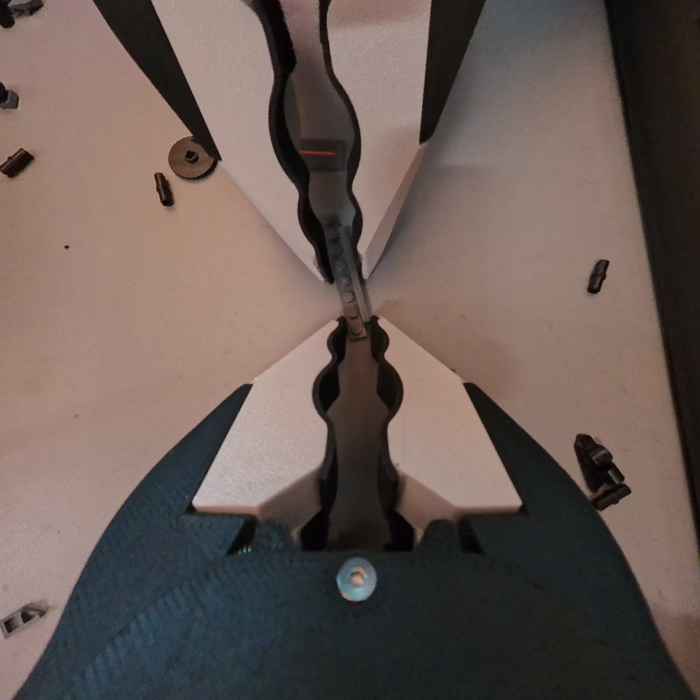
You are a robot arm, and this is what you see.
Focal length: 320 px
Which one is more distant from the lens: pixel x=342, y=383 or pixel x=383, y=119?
Pixel x=342, y=383.
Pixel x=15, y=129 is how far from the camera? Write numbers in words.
One hundred seventy-eight millimetres.
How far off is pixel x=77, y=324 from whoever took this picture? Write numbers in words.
One hundred sixty millimetres.
